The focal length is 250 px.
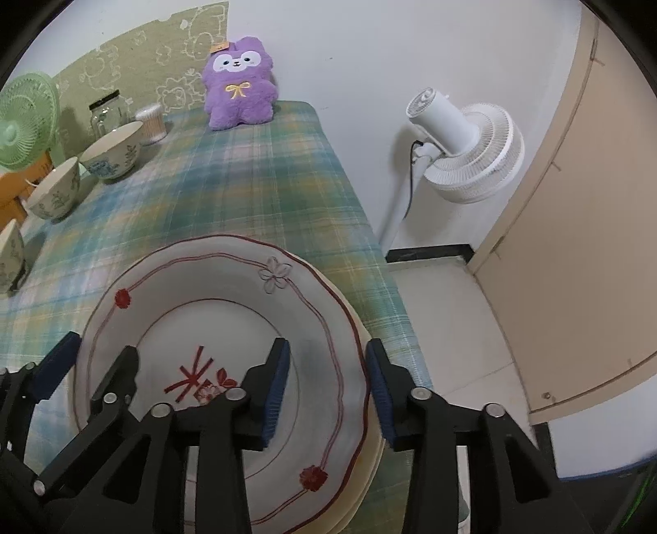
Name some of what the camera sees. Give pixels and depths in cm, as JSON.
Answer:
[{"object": "white floor fan", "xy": [464, 144], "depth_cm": 42.7}]

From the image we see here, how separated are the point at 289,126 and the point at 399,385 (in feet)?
1.417

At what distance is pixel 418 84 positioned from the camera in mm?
473

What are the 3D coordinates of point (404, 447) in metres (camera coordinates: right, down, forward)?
(0.025, 0.053, 0.066)

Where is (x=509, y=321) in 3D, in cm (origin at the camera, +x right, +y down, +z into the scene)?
(84.5, 18.5, 93.6)

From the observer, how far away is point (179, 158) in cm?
30.9

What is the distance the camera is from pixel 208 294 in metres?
0.150

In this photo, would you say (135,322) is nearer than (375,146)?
Yes

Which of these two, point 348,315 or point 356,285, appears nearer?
point 348,315

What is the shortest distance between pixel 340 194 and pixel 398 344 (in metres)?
0.173

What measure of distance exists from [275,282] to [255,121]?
0.381 meters

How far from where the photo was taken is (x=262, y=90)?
345mm

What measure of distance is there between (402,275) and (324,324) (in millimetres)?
1068

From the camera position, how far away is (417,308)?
104.3 cm

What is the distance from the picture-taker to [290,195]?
26.2 centimetres

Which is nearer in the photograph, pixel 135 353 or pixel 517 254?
pixel 135 353

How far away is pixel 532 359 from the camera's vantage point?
31.63 inches

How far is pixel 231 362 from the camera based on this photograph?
0.134 metres
